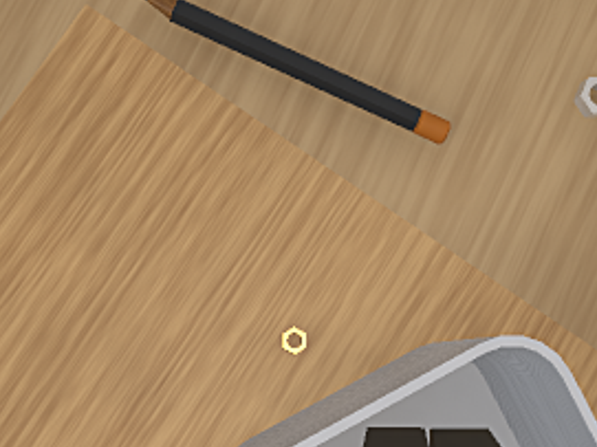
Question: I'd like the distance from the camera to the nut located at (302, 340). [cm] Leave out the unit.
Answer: 39.7

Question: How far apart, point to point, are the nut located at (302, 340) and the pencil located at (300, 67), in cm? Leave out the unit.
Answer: 11.4

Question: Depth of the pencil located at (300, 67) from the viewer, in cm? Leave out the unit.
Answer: 41.0

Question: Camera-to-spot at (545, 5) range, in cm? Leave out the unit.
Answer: 44.0

